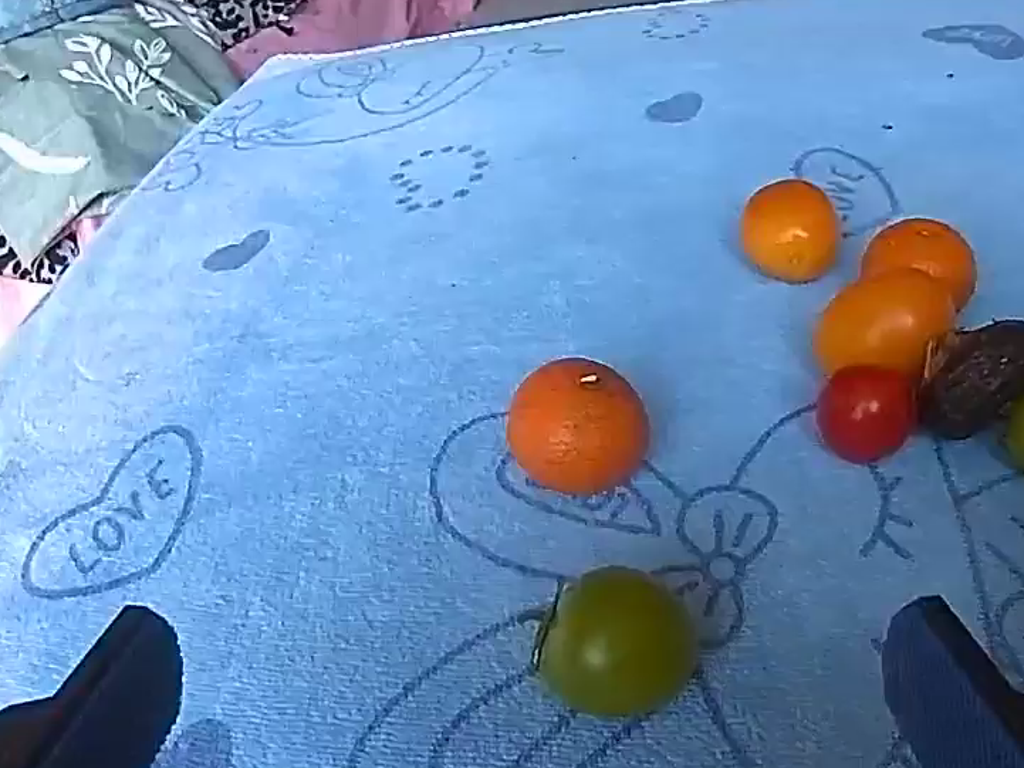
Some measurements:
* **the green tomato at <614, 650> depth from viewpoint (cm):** 17
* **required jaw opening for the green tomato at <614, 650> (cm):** 3
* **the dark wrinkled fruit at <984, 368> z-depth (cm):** 21
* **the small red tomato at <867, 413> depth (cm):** 22
